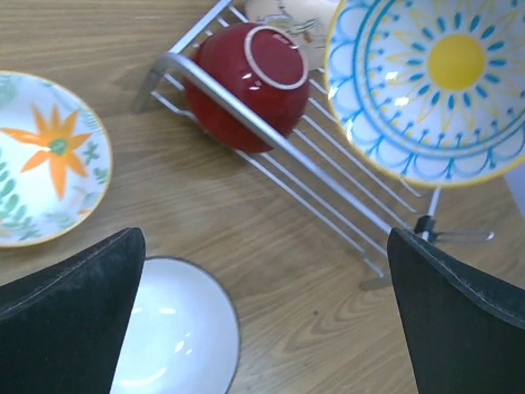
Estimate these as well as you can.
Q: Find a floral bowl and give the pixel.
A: x=13, y=158
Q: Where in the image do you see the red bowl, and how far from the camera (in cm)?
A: x=253, y=86, 34.0 cm
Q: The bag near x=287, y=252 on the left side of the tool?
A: I can't see the bag here.
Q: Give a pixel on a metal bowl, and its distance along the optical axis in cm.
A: I can't answer that: there isn't a metal bowl in the photo.
